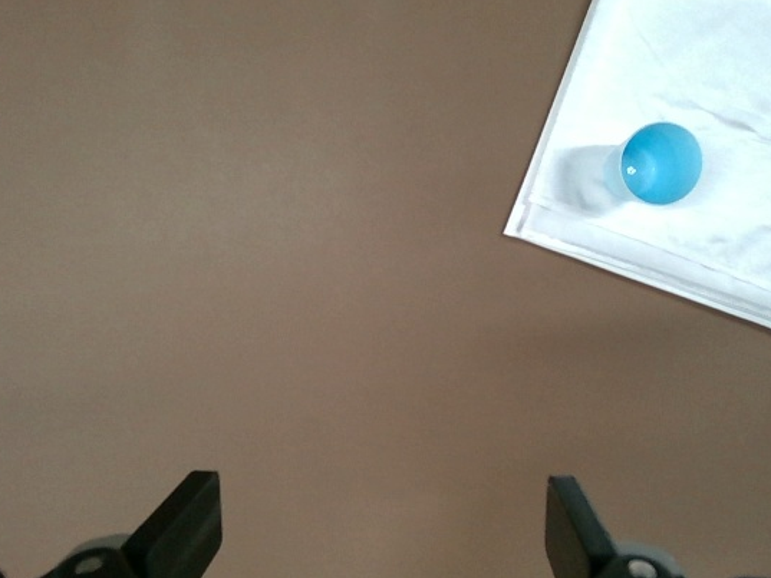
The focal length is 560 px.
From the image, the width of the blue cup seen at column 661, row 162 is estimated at 7.2 centimeters.
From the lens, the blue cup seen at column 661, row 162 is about 54.1 centimeters away.
